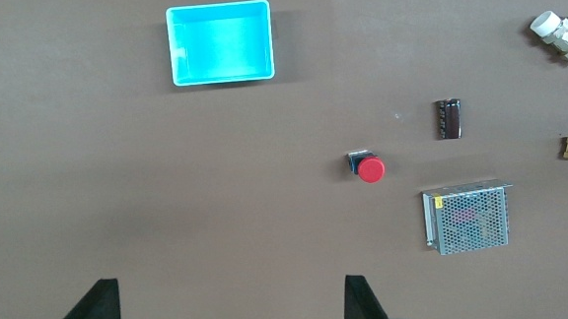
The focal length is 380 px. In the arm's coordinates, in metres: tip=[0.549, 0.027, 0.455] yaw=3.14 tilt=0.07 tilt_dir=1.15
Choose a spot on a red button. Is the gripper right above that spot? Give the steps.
Red button: pixel (371, 167)
Going straight down, the gripper lands at: (260, 136)
Offset right in the picture ≈ 0.161 m
Offset up in the picture ≈ -0.038 m
Picture right, in the arm's axes = (cos(yaw), sin(yaw)) = (cos(3.14), sin(3.14)) = (-1.000, 0.002)
Picture up, in the arm's axes = (-sin(yaw), cos(yaw)) = (-0.002, -1.000)
Move = offset right · picture right + offset up · picture up = 0.161 · (-1.000, 0.002) + (-0.038) · (-0.002, -1.000) = (-0.161, 0.038) m
Target = tip + move = (0.549, 0.027) + (-0.161, 0.038) = (0.388, 0.065) m
Distance to move = √((-0.161)² + 0.038²) = 0.165 m
Lined up (within 0.02 m)? 0.165 ≥ 0.02, so no
